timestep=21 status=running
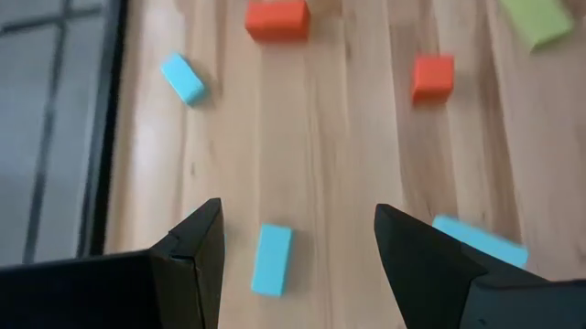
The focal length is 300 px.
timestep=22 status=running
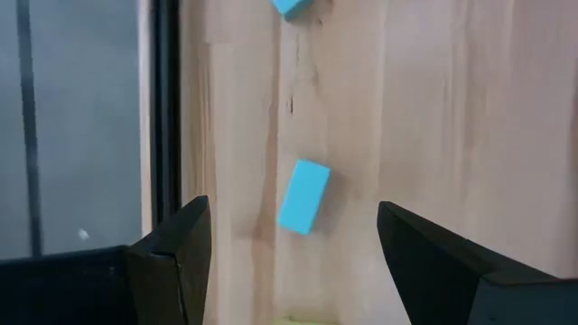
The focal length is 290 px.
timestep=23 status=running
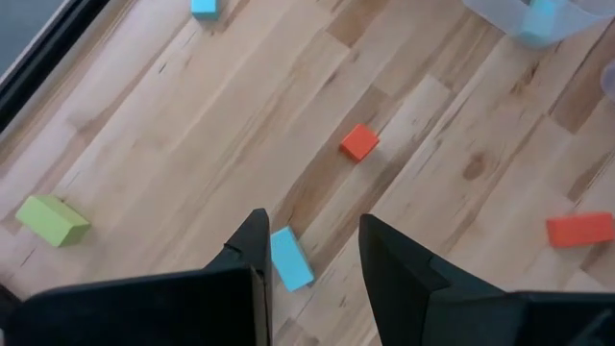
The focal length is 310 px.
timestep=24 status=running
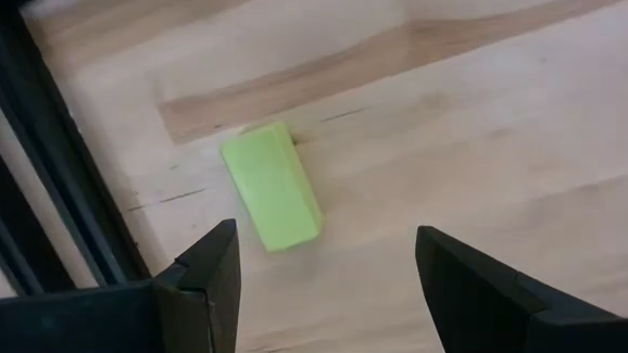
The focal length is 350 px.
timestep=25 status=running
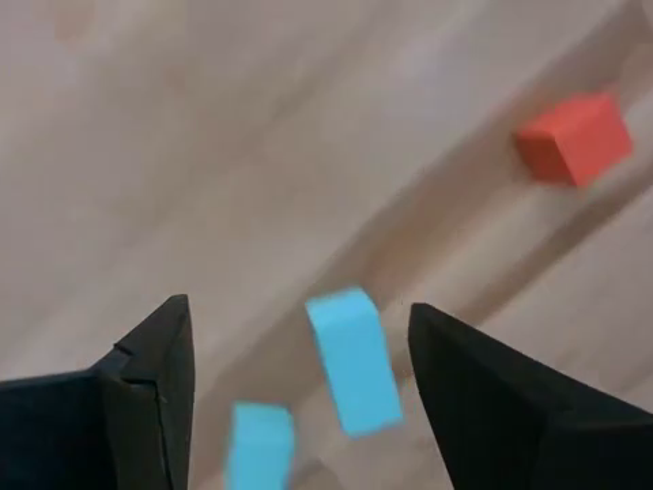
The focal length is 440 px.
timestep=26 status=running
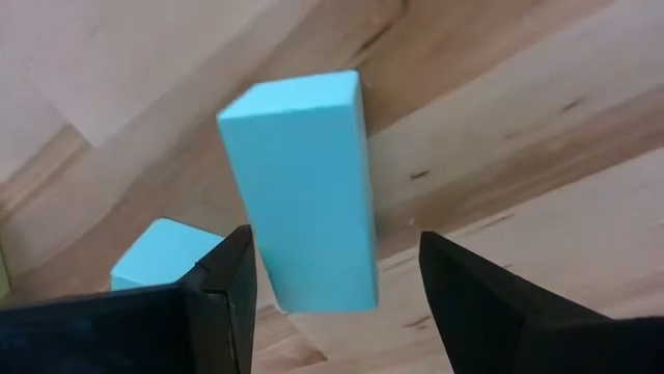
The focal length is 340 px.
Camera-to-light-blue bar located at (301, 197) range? about 77 mm
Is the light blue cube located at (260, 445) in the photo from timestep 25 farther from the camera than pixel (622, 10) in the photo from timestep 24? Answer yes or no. yes
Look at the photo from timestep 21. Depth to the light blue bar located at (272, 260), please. about 261 mm
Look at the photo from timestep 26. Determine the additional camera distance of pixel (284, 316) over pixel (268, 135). about 70 mm
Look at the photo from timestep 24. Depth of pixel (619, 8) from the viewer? about 162 mm
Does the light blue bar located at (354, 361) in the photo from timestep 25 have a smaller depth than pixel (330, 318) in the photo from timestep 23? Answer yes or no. yes
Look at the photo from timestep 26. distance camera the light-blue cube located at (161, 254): about 108 mm
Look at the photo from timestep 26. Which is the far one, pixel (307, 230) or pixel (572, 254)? pixel (572, 254)
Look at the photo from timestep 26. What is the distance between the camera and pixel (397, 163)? about 99 mm
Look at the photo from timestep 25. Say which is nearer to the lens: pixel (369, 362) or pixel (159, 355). pixel (159, 355)
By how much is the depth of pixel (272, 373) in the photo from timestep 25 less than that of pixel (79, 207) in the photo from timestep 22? 1171 mm
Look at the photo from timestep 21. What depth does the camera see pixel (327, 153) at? about 286 mm
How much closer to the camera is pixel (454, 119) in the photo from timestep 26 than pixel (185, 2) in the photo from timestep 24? 87 mm
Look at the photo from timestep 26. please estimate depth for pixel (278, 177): about 75 mm
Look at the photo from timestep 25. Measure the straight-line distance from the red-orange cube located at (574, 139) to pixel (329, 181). about 105 mm
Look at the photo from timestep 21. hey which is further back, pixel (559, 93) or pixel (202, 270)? pixel (559, 93)
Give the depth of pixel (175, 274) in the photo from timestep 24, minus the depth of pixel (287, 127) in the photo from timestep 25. -128 mm
